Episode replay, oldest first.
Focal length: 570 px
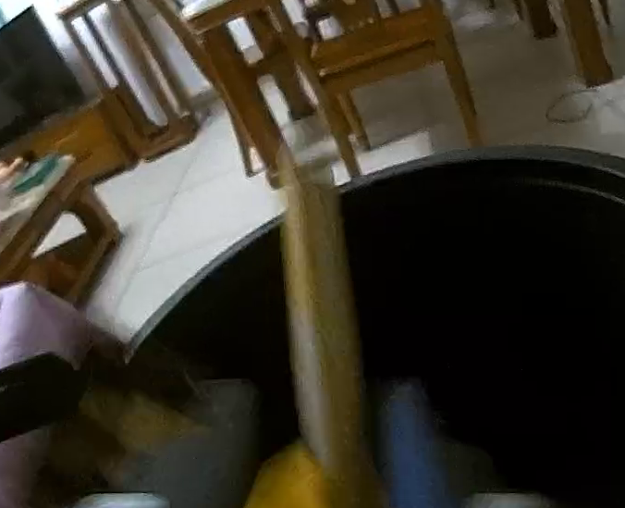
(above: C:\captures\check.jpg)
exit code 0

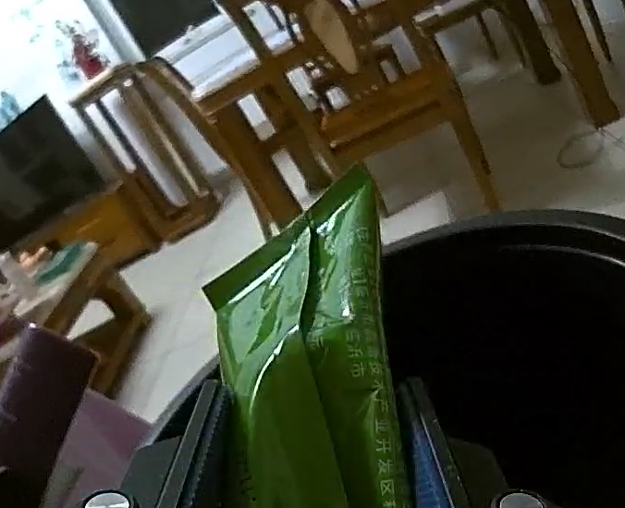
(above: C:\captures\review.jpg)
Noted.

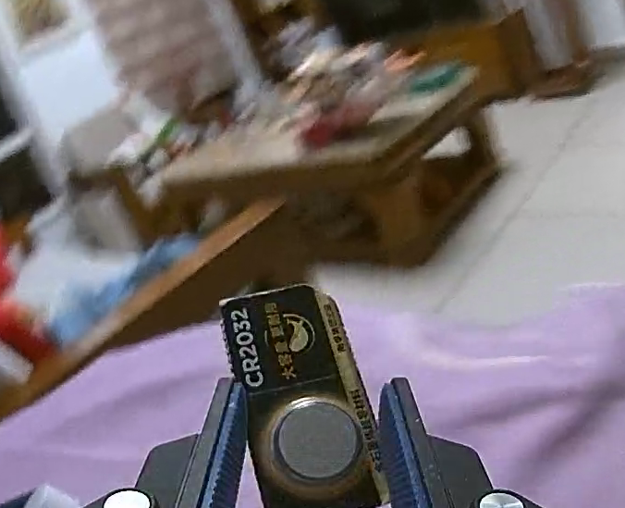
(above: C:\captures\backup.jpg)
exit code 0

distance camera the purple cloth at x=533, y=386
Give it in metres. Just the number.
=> 0.27
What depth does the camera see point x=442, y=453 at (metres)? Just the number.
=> 0.10
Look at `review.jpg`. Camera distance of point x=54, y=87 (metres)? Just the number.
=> 3.65
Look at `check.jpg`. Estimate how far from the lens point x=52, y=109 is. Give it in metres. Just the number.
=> 3.41
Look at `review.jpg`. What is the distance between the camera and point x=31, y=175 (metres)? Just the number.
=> 3.55
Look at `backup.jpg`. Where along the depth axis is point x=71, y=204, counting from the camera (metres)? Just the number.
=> 3.62
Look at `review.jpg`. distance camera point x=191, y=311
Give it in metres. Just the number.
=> 2.45
